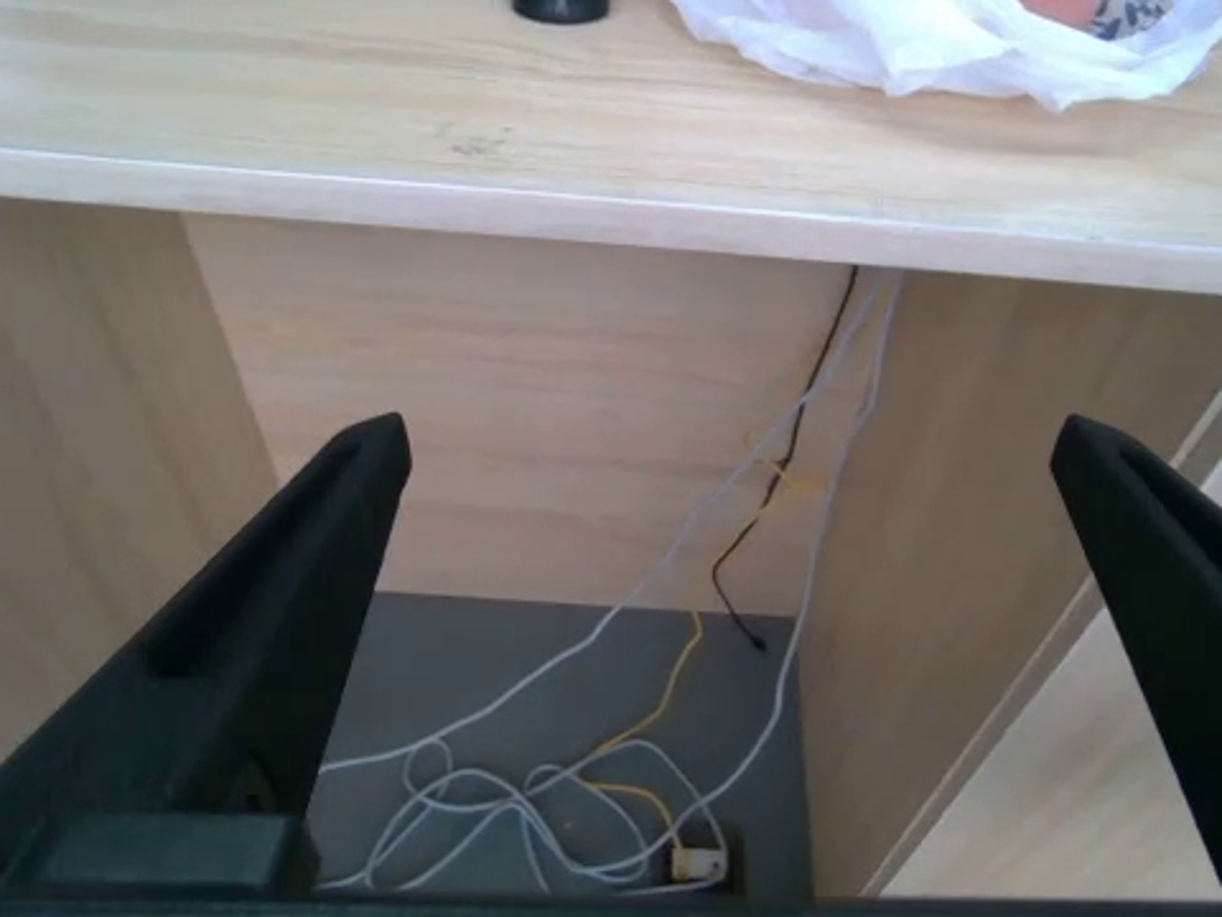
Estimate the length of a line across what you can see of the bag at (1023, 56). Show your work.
True span ≈ 19.6 cm
Edges: (747, 56), (1205, 56)
Span in pixels = 1205 − 747 = 458 px
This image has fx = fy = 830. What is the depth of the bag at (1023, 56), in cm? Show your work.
Distance = focal length × true span ÷ span in pixels = 830 × 19.6 ÷ 458 = 35.5 cm
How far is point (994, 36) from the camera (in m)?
0.334
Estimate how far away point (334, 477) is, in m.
0.113
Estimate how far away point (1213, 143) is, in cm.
35.7
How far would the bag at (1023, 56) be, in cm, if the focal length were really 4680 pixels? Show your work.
Distance = focal length × true span ÷ span in pixels = 4680 × 19.6 ÷ 458 = 200.3 cm
